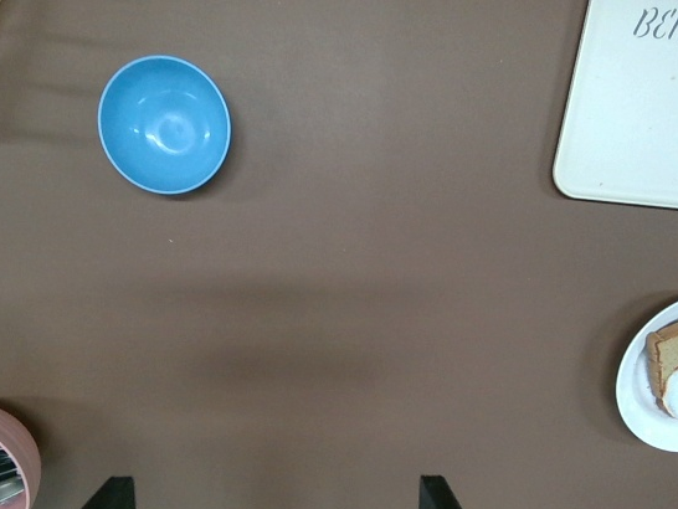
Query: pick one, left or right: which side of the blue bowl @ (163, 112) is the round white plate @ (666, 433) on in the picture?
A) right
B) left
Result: A) right
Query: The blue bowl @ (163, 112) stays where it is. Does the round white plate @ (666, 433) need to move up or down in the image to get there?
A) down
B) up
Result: B) up
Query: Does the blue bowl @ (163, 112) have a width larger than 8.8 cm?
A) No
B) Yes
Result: B) Yes
